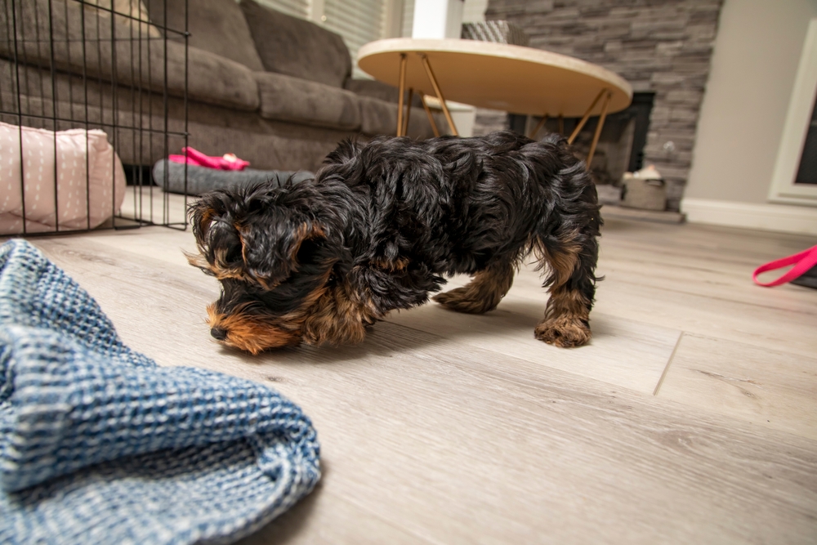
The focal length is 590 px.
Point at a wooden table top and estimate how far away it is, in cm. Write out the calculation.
Pixel: (497, 74)
Edge pixels: (358, 55), (630, 94)
Size in the image = √((630 − 358)² + (94 − 55)²) = 275 px
Actual size ≈ 78.5 cm
Depth = focal length × actual size ÷ size in the image = 590 × 78.5 ÷ 275 = 168.4 cm
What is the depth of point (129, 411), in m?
0.609
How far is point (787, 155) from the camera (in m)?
2.839
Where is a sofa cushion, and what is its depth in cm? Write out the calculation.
Pixel: (306, 102)
Edge pixels: (258, 89), (359, 115)
Size in the image = √((359 − 258)² + (115 − 89)²) = 104 px
Actual size ≈ 46.1 cm
Depth = focal length × actual size ÷ size in the image = 590 × 46.1 ÷ 104 = 261.5 cm
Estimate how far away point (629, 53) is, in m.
3.175
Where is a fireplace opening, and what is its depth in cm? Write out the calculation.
Pixel: (611, 138)
Edge pixels: (511, 128), (645, 140)
Size in the image = √((645 − 511)² + (140 − 128)²) = 135 px
Actual size ≈ 76.4 cm
Depth = focal length × actual size ÷ size in the image = 590 × 76.4 ÷ 135 = 333.9 cm
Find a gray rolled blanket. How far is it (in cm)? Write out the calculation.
Pixel: (216, 177)
Edge pixels: (153, 177), (313, 176)
Size in the image = √((313 − 153)² + (177 − 176)²) = 160 px
Actual size ≈ 51.7 cm
Depth = focal length × actual size ÷ size in the image = 590 × 51.7 ÷ 160 = 190.6 cm
